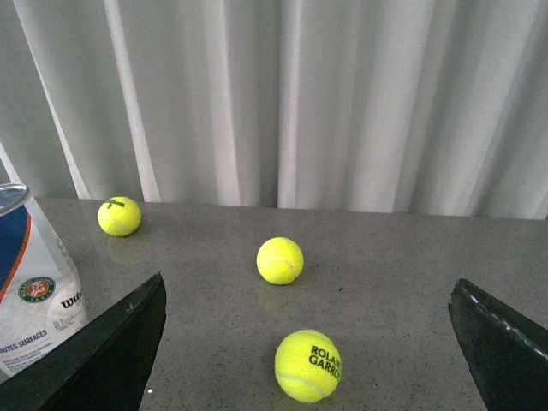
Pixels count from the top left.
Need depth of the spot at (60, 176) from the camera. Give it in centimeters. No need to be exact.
I'd say 71 centimeters.
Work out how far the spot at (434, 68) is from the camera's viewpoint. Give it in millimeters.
562 millimeters.
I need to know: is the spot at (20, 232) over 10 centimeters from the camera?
yes
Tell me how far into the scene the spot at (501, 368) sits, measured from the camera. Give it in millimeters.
Estimated at 80 millimeters.
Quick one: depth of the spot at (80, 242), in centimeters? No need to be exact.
I'd say 59 centimeters.
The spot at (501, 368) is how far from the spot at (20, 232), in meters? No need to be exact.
The distance is about 0.30 meters.
